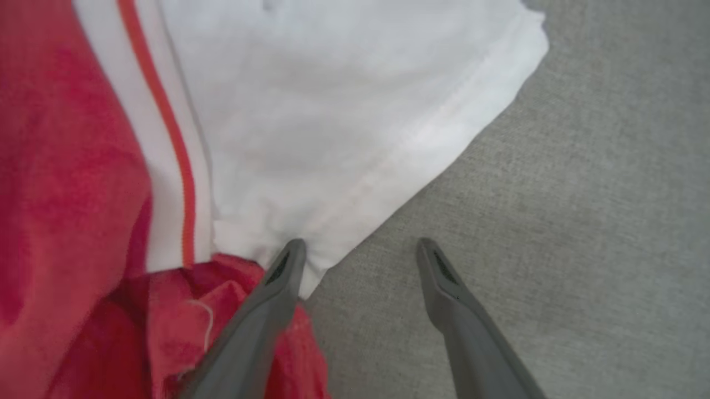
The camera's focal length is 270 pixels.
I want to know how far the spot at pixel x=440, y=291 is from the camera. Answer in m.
0.082 meters.
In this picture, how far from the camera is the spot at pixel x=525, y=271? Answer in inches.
4.9 inches.
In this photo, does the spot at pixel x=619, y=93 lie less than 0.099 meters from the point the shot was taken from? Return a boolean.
False
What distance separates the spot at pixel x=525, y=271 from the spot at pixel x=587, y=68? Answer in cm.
10.7 centimeters.
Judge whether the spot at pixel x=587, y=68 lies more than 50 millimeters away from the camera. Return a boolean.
True
